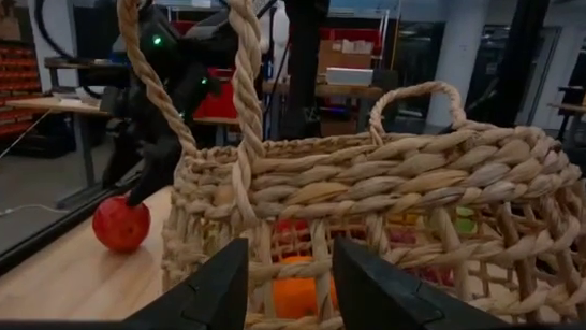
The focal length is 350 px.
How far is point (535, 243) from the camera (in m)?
0.131
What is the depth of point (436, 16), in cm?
416.5
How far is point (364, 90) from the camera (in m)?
1.964
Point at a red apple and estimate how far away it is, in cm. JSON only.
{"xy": [119, 220], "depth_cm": 47.0}
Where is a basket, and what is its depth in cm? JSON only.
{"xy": [463, 202], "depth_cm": 13.3}
